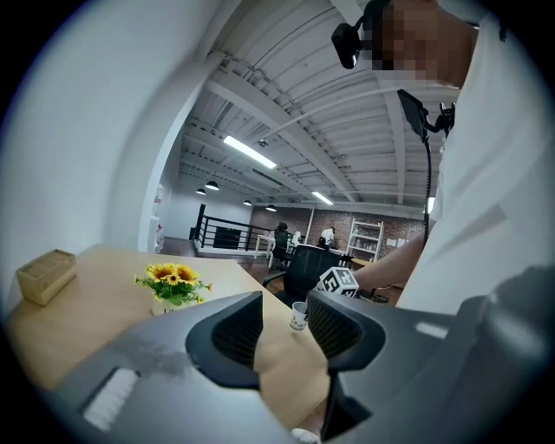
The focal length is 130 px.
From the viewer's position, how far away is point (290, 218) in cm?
517.9

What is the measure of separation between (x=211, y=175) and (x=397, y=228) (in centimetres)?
674.4

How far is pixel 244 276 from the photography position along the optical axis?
773 mm

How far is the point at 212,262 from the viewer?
2.749 feet

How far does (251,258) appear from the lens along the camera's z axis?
11.484 ft

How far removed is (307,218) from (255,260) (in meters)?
2.553

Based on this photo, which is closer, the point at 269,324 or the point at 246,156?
the point at 269,324

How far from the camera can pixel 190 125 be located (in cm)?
221.1

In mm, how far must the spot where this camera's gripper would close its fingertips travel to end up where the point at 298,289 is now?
1281

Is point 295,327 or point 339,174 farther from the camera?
point 339,174

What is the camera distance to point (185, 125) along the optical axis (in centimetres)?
218.4

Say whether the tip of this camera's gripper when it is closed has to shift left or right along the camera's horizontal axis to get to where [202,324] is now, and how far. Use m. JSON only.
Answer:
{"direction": "left", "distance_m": 0.045}

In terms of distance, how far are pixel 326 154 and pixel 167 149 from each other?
2.775 metres

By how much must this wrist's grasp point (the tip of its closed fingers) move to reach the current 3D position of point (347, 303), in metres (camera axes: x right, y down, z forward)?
(0.034, -0.004, -0.042)

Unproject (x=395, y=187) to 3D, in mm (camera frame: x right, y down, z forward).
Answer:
(3255, -1006, 2935)

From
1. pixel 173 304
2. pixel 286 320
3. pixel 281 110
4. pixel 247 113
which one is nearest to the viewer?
pixel 173 304

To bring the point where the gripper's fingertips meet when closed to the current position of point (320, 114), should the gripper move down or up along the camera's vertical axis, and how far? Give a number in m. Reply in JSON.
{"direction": "up", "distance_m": 1.787}

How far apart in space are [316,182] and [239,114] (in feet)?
9.769

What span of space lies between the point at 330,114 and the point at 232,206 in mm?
4159

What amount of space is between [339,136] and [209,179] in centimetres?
467.4

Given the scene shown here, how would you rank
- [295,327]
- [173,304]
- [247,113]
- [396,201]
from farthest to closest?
[396,201]
[247,113]
[295,327]
[173,304]

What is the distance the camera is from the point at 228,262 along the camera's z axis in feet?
3.090

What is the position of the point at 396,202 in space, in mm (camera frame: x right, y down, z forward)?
(3818, -679, 3418)

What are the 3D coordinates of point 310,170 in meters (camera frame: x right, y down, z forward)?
(0.874, -1.489, 3.484)

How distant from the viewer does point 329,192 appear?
13.454 feet

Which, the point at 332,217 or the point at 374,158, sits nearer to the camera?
the point at 374,158

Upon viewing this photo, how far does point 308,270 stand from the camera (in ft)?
4.034
